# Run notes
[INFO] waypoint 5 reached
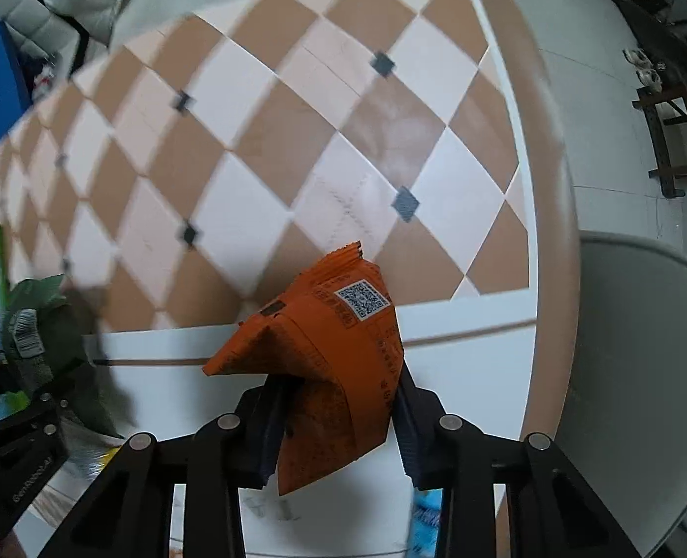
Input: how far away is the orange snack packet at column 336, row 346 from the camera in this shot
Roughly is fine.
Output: Approximately 0.08 metres.
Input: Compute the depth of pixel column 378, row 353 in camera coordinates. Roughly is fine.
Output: Approximately 0.09 metres.
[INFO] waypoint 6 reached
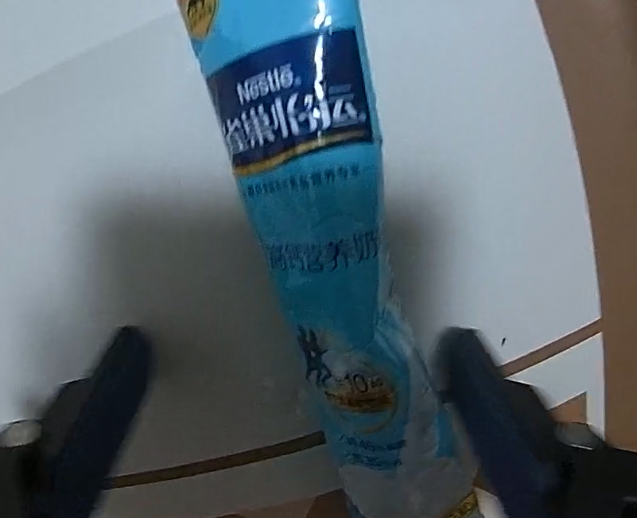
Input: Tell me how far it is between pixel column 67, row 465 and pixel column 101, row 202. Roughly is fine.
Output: Approximately 0.07 metres.
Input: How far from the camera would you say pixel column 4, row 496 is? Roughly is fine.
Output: Approximately 0.05 metres.
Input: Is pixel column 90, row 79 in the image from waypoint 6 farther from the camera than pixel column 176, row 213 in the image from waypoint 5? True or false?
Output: False.
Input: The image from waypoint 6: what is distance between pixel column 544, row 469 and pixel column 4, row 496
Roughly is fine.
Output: Approximately 0.08 metres.
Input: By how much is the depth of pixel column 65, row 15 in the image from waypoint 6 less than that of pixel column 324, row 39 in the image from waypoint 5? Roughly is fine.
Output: 0.05 metres.
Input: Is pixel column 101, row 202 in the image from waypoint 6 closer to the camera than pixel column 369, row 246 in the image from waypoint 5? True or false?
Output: True.
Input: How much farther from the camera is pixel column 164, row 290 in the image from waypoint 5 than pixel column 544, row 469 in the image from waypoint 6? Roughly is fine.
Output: 0.11 metres.
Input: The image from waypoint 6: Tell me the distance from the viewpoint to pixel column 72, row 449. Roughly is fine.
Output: Approximately 0.07 metres.
